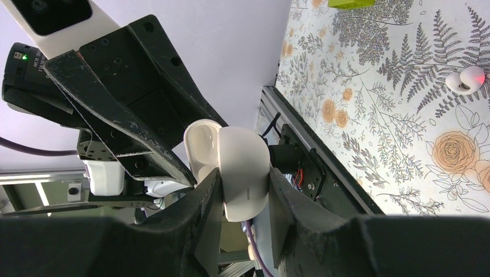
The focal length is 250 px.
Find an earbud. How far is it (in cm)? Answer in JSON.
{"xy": [465, 82], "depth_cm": 21.1}
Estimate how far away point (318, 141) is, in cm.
47.2
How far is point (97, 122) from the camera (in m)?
0.177
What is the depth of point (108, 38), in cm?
18.2
